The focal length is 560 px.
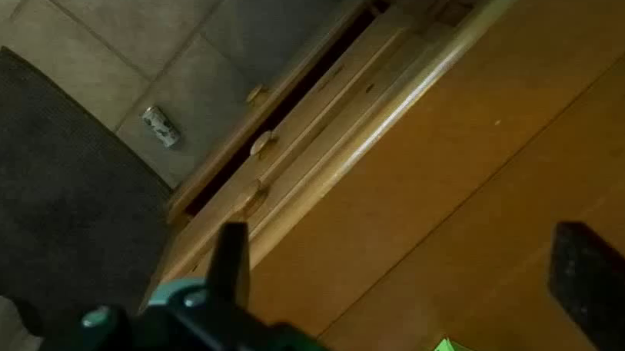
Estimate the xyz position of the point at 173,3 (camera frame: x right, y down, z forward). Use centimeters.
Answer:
(-31.0, -38.4, 124.4)

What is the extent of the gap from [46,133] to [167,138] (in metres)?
0.30

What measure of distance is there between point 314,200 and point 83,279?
127.7 centimetres

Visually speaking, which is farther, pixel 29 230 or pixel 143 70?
pixel 29 230

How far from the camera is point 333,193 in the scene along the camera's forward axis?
41.2cm

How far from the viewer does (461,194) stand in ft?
1.37

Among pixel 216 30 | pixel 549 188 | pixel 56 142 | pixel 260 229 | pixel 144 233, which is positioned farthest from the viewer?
pixel 144 233

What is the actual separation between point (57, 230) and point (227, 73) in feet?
2.03

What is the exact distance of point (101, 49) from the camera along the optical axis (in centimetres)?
128.0

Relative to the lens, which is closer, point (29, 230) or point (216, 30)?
point (216, 30)

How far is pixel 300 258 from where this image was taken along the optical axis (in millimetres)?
430

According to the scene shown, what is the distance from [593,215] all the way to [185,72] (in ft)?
3.44

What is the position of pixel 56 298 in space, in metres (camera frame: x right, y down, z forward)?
(-0.696, 0.335, 1.515)

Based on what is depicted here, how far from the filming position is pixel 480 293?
1.480ft

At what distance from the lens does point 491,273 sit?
44.5 centimetres

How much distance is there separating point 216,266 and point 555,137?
34.0cm

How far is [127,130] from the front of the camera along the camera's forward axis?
4.449 feet

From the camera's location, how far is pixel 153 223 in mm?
1452

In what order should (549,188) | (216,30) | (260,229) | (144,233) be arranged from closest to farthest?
(549,188), (260,229), (216,30), (144,233)

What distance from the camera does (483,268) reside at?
1.453 feet

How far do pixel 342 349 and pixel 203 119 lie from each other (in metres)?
0.97

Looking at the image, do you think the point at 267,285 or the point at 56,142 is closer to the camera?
the point at 267,285

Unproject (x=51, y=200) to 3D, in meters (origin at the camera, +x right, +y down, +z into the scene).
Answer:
(-0.664, 0.063, 1.418)
